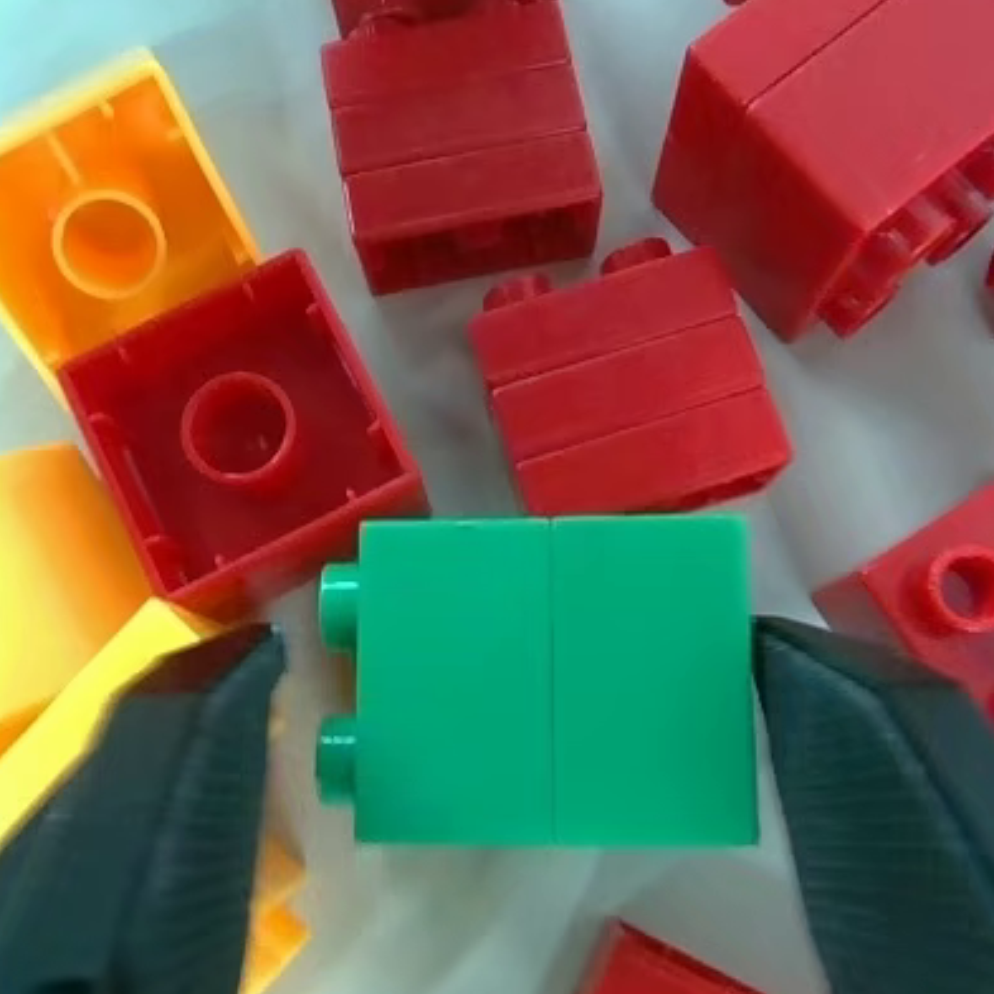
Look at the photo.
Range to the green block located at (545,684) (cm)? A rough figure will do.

approx. 10 centimeters

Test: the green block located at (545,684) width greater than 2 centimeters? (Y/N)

Y

